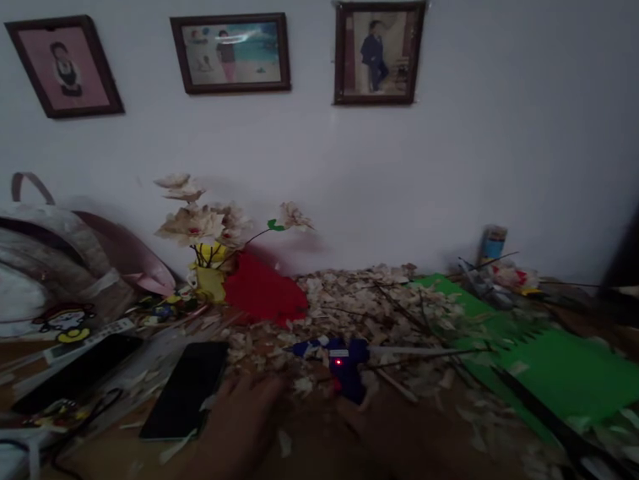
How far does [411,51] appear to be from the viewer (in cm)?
44.0

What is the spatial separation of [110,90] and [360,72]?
0.48 m

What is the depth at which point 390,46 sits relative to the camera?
0.44 m

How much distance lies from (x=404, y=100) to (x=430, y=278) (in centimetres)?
51.1

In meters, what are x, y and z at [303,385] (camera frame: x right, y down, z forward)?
(-0.018, 0.207, 0.309)

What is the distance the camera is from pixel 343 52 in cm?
43.7

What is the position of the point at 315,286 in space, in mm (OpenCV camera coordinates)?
(-11, 138, 623)

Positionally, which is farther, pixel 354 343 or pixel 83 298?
pixel 83 298

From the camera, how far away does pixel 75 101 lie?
0.46 meters

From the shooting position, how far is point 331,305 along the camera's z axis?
1.853 feet

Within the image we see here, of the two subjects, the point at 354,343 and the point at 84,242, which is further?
the point at 84,242

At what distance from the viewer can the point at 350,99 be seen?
0.48 meters

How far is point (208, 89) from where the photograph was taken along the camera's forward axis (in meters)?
0.46

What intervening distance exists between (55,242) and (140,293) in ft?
0.73

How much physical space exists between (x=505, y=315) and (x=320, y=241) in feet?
1.35

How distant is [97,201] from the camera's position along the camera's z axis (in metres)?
0.59

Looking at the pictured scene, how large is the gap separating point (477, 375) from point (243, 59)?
784mm

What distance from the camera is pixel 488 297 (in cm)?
60.0

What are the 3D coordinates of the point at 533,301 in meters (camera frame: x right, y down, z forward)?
(0.454, 0.171, 0.609)

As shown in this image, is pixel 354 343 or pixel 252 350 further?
pixel 252 350

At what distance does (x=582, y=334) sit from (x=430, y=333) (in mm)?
261
